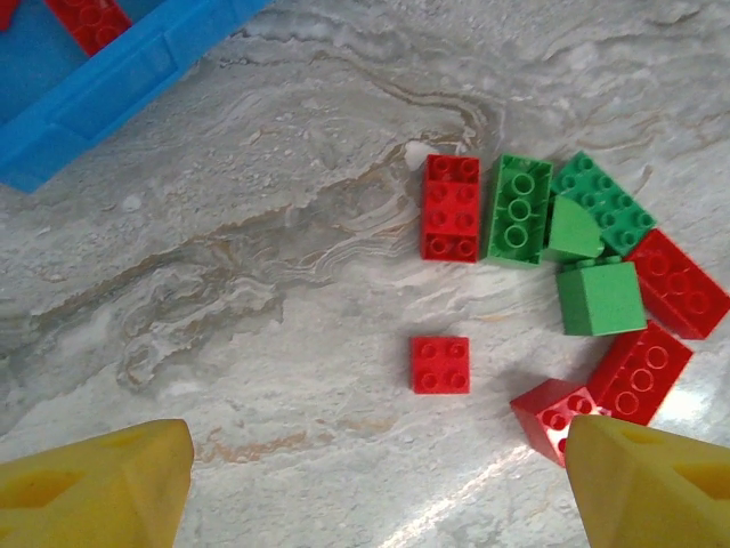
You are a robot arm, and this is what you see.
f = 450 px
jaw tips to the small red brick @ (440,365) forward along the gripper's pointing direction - 5.4 inches
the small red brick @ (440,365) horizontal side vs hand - Right
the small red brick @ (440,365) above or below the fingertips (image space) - Above
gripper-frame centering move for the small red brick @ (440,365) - 1.4 inches right and 3.3 inches down
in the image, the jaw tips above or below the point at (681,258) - Below
